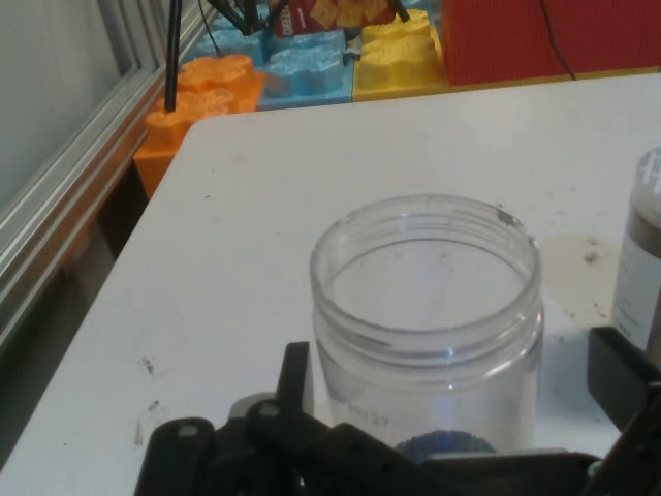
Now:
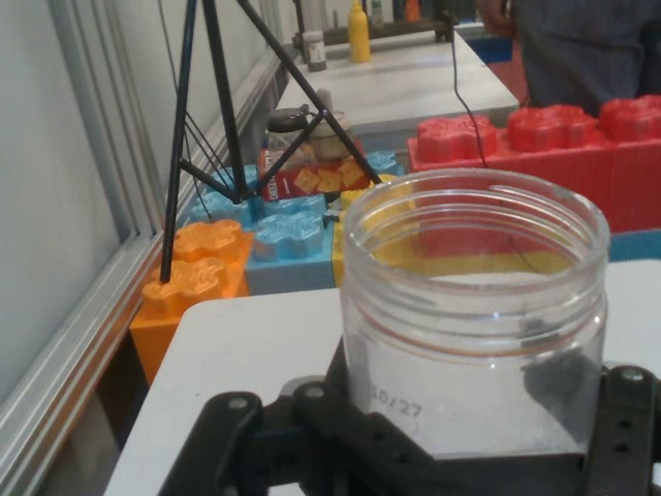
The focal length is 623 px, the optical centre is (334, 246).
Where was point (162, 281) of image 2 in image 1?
[167, 110]
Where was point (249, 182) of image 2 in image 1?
[260, 14]
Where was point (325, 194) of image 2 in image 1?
[345, 30]
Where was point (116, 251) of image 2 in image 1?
[116, 83]
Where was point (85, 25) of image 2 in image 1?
out of view
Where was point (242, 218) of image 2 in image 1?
[253, 54]
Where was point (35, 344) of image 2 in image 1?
[30, 165]
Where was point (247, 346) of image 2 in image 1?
[260, 155]
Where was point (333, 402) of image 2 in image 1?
on the gripper
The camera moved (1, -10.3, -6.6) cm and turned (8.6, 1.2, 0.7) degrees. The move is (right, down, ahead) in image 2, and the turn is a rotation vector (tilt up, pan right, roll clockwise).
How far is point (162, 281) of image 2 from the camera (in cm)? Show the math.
Same point in image 1: (167, 110)
Lens distortion: small
Without the rotation = (167, 110) rotated by (-8.6, -1.2, -0.7) degrees = (155, 207)
Parallax in y = 207 − 281 = -74 px
Pixels from centre = 207 − 246 = -39 px
Depth = (focal length × move down − pixels from centre × move ahead) / parallax = (623 × (-10.3) − (-39) × (-6.6)) / (-74) = (-6416.9 − 257.4) / (-74) = -6674.3 / (-74) = 90.2 cm
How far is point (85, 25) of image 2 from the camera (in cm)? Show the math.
Same point in image 1: out of view, so can't triangulate
Estimated depth ≈ 90.7 cm
